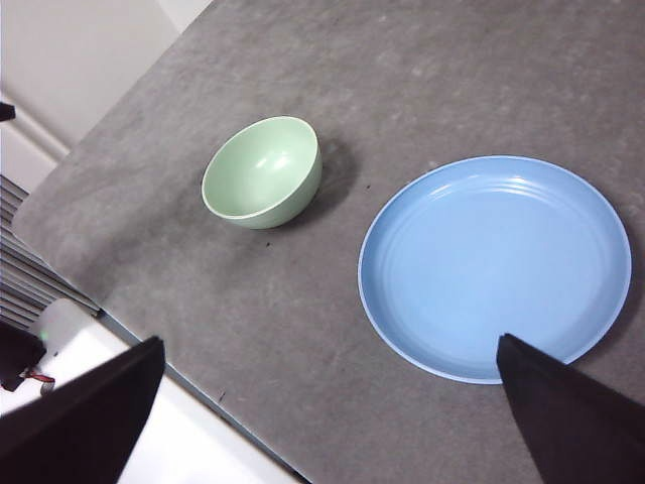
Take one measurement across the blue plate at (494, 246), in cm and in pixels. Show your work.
Real span: about 19.7 cm
Edge pixels: (364, 305), (623, 230)
Span in the image = sqrt((623 - 364)^2 + (305 - 230)^2) = 270 px
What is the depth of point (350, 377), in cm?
37.4
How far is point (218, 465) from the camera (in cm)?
37.7
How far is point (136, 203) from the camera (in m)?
0.619
